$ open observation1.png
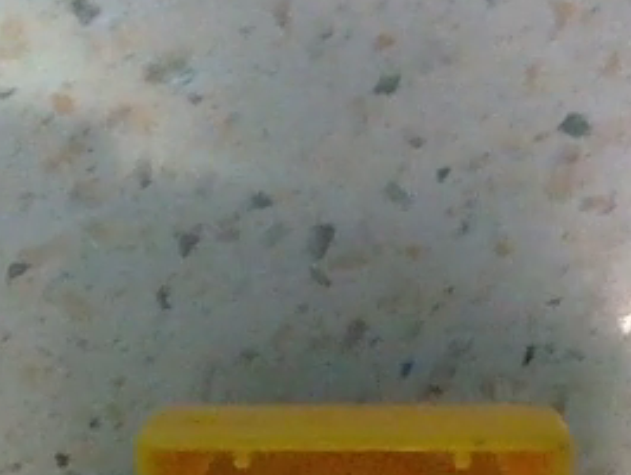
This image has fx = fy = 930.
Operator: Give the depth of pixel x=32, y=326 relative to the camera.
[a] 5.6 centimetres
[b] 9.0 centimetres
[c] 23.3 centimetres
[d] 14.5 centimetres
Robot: [b]
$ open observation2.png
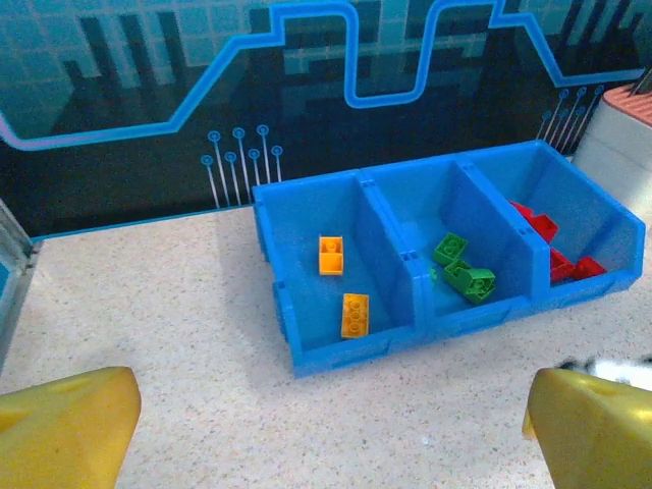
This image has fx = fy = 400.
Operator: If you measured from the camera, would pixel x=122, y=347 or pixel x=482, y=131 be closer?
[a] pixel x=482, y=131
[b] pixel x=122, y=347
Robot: [b]
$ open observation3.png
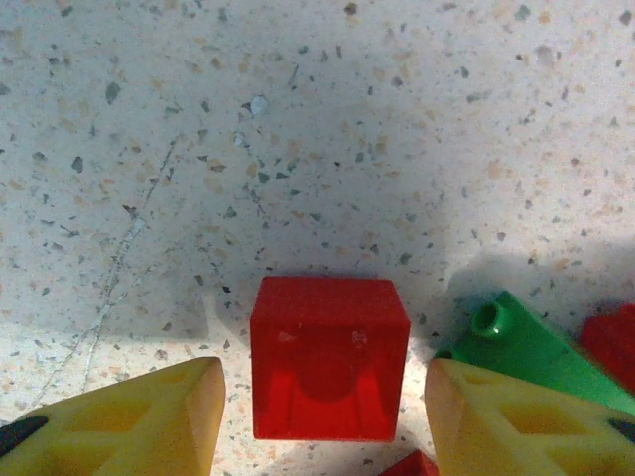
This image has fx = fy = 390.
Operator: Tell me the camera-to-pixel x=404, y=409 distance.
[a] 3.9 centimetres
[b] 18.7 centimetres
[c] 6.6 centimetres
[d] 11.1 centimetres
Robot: [d]
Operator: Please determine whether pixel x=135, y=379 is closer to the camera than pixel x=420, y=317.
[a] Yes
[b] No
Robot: [a]
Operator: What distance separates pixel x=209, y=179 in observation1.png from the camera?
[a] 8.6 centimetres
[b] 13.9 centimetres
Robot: [a]
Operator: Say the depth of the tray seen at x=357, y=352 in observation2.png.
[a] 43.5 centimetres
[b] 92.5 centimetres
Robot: [a]
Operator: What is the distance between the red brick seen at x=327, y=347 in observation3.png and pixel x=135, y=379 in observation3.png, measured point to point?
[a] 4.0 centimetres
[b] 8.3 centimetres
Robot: [a]
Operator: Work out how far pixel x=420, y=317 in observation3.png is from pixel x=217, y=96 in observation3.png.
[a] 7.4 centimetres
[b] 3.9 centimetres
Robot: [a]
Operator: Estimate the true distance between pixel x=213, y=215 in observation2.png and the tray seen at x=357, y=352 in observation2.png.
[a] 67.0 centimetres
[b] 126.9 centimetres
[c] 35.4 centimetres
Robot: [c]
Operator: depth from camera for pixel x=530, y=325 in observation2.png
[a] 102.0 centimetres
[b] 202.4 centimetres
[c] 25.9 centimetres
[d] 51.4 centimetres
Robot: [d]
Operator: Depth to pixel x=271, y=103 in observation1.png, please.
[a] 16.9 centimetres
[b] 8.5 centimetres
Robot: [b]
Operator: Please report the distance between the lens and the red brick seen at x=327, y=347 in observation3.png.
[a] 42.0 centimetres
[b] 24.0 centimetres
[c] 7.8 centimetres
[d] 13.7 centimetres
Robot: [c]
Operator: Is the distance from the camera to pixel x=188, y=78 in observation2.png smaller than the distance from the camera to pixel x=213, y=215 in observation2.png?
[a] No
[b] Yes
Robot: [b]
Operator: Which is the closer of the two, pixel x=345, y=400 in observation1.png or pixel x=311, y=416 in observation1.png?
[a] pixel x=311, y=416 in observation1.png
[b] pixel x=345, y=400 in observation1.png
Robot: [a]
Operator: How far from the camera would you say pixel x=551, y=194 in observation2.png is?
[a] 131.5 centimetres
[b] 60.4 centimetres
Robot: [b]
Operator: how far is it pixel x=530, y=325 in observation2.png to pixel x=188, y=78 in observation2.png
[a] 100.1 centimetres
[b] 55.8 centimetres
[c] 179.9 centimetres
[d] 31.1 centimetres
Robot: [b]
